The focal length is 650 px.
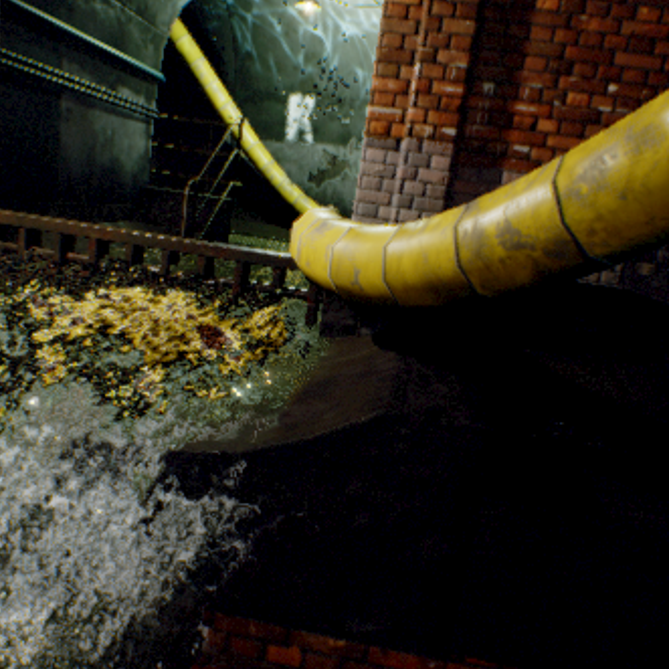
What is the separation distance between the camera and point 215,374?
147 inches

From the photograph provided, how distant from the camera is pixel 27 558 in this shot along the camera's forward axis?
3082 millimetres

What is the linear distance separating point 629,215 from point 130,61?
836cm

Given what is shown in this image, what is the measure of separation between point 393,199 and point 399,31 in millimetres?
1095

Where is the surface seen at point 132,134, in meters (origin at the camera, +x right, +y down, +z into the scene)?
(-2.94, -2.90, 9.53)

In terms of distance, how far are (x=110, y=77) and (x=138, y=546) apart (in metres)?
7.62

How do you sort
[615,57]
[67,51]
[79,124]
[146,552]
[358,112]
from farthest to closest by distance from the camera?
[358,112], [79,124], [67,51], [615,57], [146,552]

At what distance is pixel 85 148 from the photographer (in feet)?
27.4

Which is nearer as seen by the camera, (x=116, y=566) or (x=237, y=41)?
(x=116, y=566)

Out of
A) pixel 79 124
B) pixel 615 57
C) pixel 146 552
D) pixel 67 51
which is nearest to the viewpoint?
pixel 146 552

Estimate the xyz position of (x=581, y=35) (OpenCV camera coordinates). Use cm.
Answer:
(158, -192, 420)

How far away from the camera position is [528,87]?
14.1 feet

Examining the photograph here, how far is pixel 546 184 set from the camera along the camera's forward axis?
220 centimetres

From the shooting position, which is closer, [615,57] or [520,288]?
[520,288]

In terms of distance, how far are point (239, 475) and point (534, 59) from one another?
3.36m

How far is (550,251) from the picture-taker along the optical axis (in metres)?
2.25

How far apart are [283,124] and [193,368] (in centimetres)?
1155

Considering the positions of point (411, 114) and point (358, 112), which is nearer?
point (411, 114)

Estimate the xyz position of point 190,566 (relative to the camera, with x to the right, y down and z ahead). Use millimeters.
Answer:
(-591, 959, 2640)

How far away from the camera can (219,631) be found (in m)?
2.78

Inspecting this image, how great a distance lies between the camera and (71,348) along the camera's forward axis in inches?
172

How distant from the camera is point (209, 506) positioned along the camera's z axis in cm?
258

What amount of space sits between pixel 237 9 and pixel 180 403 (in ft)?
39.5
